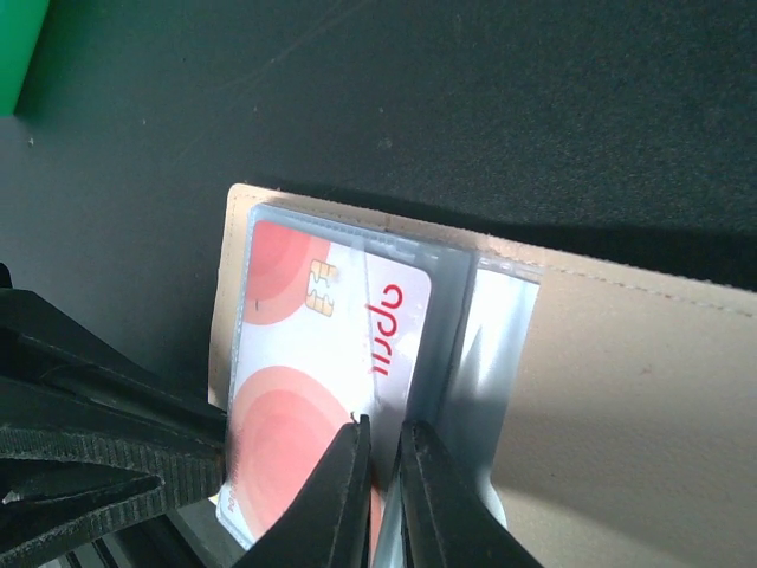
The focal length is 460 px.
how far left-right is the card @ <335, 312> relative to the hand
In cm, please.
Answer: left by 1 centimeter
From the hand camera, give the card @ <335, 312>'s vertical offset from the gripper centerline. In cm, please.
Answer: up by 2 centimeters
